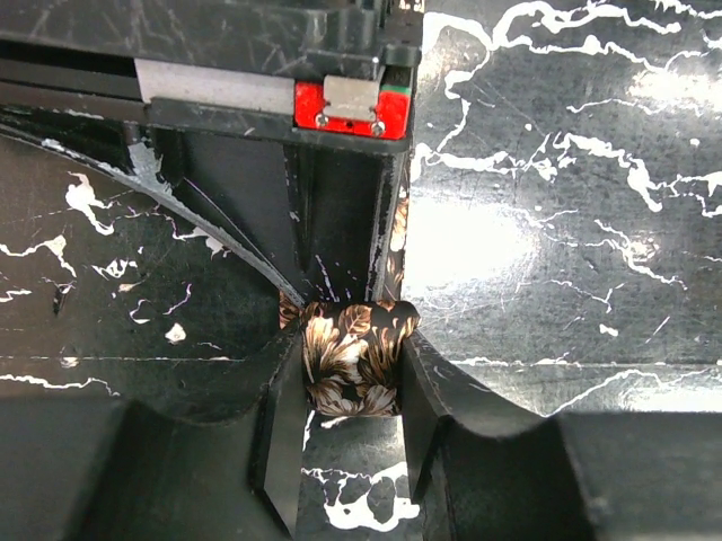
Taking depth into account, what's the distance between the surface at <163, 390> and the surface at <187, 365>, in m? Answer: 0.012 m.
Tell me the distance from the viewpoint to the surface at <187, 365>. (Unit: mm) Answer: 154 mm.
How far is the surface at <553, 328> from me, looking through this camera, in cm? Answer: 17.3 cm.
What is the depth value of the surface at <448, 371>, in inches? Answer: 4.0 in.
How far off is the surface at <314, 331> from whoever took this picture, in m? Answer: 0.126 m.
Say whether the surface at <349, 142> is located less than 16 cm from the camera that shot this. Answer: Yes.
